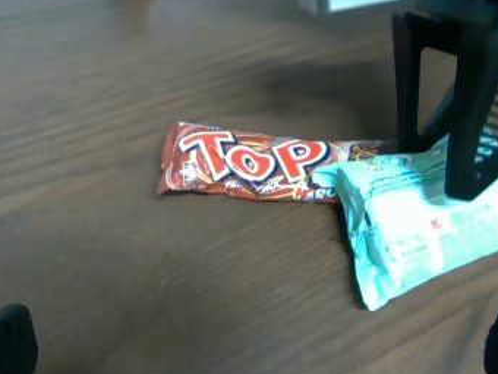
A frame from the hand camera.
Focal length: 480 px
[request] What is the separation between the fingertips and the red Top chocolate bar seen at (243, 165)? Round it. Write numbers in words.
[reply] Eighteen centimetres.
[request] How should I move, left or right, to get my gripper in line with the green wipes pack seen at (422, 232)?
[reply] Right.
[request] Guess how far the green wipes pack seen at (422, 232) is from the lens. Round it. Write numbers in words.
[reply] Twenty-four centimetres.
